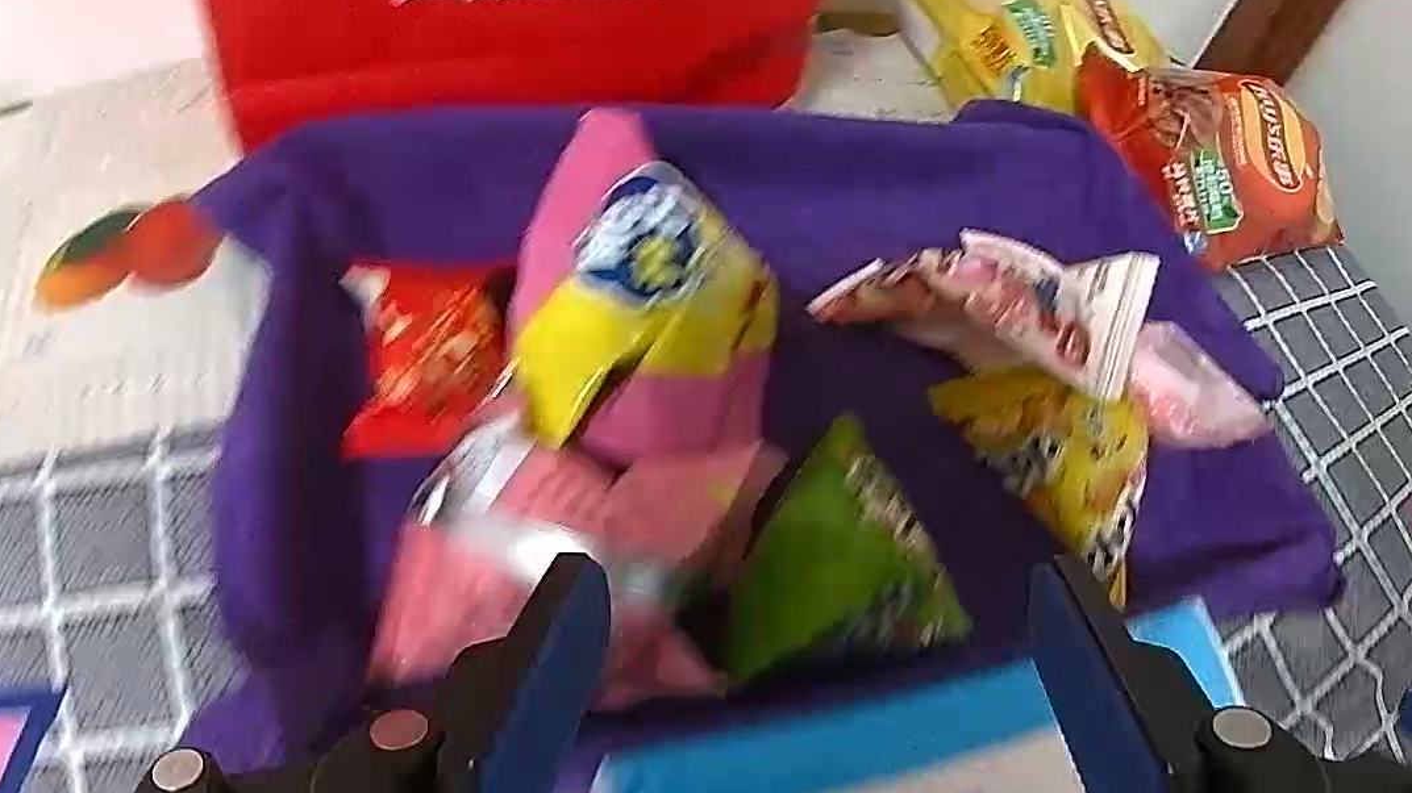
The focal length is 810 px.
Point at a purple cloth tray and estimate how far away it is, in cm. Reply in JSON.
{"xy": [449, 180], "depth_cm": 24.6}
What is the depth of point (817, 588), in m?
0.17
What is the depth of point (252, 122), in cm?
21.7
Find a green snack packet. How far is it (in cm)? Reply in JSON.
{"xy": [844, 572], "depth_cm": 17.0}
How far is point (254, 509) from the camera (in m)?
0.15
